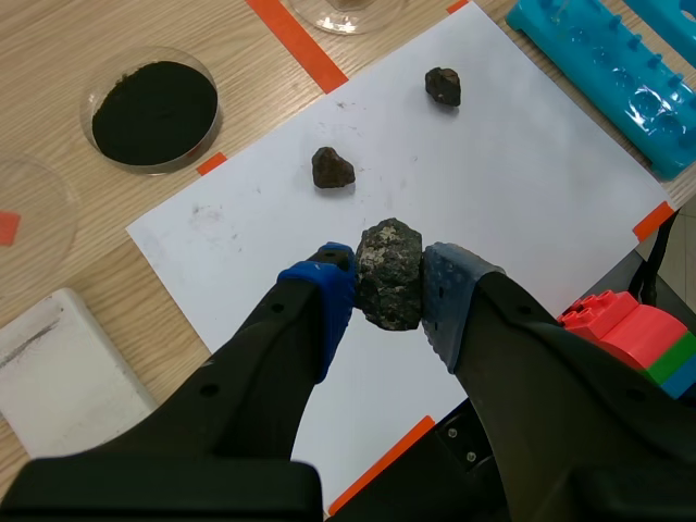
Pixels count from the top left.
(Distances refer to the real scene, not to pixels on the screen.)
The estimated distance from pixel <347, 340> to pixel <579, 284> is 152 millimetres.
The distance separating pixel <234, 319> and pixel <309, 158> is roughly 115 millimetres.
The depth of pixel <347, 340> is 255 millimetres.
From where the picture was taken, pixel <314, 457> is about 239 millimetres away.
